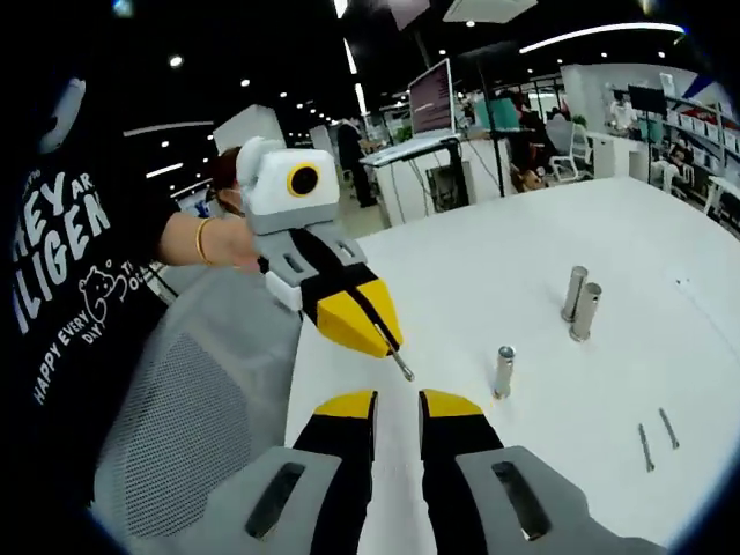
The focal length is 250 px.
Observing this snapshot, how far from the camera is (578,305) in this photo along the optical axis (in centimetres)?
20.5

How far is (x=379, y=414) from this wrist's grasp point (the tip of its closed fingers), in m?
0.108

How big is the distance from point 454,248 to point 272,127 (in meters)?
4.347

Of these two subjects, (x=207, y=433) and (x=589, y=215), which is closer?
(x=207, y=433)

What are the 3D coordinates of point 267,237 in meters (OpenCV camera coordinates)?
(-0.090, -0.034, 0.170)

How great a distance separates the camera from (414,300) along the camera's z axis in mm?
340

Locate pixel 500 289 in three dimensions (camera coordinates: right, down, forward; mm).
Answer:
(153, 10, 305)

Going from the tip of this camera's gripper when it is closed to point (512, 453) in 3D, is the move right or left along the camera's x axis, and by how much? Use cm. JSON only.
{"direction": "right", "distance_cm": 3.1}

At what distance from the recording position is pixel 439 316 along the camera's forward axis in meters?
0.300

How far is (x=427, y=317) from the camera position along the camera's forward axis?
30.4 cm

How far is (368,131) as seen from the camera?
14.585 feet

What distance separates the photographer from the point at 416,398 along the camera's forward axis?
0.708ft

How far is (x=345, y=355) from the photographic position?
0.947ft

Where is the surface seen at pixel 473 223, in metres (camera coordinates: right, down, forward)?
(0.186, -0.124, 0.488)

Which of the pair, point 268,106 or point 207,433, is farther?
point 268,106

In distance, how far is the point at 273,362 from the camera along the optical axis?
308 millimetres

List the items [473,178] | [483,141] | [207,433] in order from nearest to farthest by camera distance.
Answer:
1. [207,433]
2. [483,141]
3. [473,178]

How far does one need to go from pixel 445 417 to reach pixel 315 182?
0.173m

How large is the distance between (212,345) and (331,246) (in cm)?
21.2

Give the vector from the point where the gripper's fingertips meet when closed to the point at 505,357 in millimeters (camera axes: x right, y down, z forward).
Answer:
(81, -8, 28)

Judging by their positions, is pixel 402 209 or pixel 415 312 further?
pixel 402 209

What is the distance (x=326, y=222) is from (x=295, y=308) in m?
0.090

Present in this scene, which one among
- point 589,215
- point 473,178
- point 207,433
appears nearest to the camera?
point 207,433

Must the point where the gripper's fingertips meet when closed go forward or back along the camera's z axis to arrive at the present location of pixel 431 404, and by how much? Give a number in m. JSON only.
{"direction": "back", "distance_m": 0.034}

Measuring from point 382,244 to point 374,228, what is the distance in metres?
2.354

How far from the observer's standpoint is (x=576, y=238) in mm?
339

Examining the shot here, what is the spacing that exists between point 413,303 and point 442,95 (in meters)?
0.605
